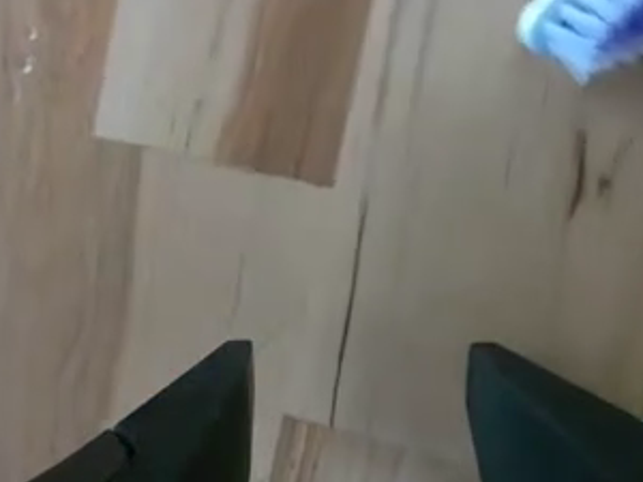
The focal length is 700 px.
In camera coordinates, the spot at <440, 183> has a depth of 0.124m.
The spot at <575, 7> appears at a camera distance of 0.108m.
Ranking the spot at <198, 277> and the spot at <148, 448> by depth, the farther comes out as the spot at <198, 277>.
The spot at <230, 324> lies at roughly 0.133m from the camera.
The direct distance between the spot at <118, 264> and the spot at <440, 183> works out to 0.064m.
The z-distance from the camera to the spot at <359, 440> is 0.131m.
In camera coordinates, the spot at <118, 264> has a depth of 0.137m.
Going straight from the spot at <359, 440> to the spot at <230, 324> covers 0.033m.
